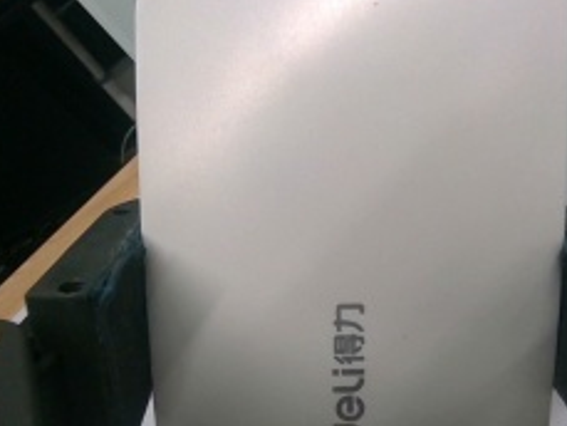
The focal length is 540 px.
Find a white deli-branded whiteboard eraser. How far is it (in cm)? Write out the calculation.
Pixel: (355, 92)
Edges: (149, 267), (558, 267)
Span in pixels = 558 - 149 = 409 px
True span: about 7.0 cm
Depth = focal length * true span / span in pixels = 540 * 7.0 / 409 = 9.2 cm
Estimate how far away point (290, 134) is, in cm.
8.8
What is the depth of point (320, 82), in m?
0.087
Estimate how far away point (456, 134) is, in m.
0.088
